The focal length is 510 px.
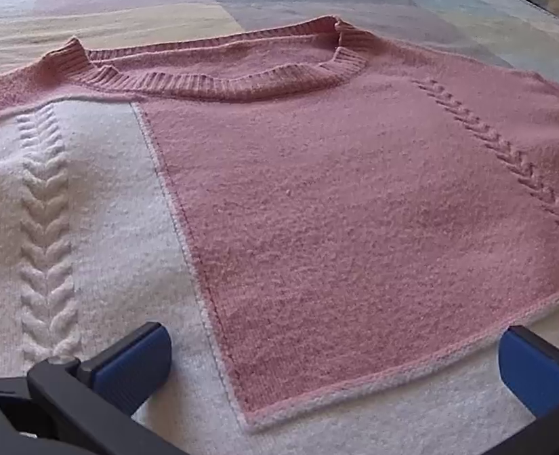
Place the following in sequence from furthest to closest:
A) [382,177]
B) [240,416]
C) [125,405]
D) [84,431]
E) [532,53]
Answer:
1. [532,53]
2. [382,177]
3. [240,416]
4. [125,405]
5. [84,431]

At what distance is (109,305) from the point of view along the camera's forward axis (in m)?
0.159

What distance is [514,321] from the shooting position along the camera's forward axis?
0.547ft

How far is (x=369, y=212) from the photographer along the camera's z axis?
21.0 centimetres

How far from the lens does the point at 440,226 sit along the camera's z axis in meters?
0.208

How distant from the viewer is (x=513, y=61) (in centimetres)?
43.1

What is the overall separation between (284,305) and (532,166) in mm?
172

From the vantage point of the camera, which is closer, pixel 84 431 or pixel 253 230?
pixel 84 431

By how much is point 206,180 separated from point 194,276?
0.058m

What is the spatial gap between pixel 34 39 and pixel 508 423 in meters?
0.385

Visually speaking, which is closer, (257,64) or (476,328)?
(476,328)

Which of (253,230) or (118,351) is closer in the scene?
(118,351)

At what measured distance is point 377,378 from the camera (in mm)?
147

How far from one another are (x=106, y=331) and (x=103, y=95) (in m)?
0.162

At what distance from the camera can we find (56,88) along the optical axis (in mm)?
274

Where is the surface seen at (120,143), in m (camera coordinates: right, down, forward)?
(-0.077, -0.040, 0.234)

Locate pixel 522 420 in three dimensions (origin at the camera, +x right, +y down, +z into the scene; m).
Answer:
(0.074, 0.061, 0.137)

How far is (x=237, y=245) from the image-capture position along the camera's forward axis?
0.619ft

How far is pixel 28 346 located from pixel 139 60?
22.6cm

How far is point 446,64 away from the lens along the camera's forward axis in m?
0.360

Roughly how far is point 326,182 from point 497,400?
0.401 feet

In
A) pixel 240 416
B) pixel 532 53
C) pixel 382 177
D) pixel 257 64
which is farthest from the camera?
pixel 532 53

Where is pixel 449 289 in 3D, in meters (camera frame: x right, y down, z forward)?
(0.063, 0.024, 0.180)
